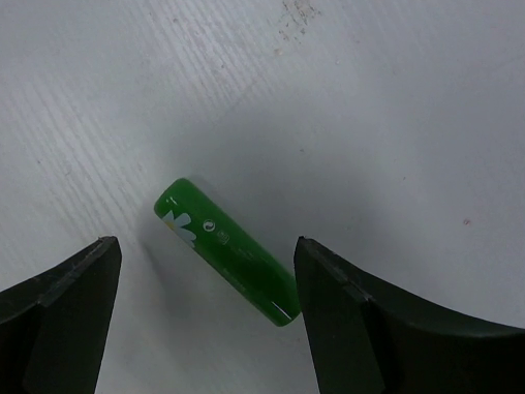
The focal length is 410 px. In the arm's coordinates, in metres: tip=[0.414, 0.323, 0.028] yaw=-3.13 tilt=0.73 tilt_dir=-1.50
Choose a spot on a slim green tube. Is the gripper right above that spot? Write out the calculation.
Slim green tube: at (207, 230)
Where the gripper would land: (205, 243)
Error right in the image: about 0.001 m
Error up in the image: about 0.005 m
Image right, in the arm's axes = (cos(yaw), sin(yaw)) = (cos(-3.13), sin(-3.13)) = (-1.000, -0.012)
Image up, in the arm's axes = (-sin(yaw), cos(yaw)) = (0.012, -1.000)
Move = error right * image right + error up * image up = 0.001 * (-1.000, -0.012) + 0.005 * (0.012, -1.000) = (-0.001, -0.005) m
New position = tip + move = (0.414, 0.323) + (-0.001, -0.005) = (0.413, 0.318) m
Distance to move = sqrt((-0.001)^2 + (-0.005)^2) = 0.005 m
Lined up (within 0.02 m)? 0.005 < 0.02, so yes
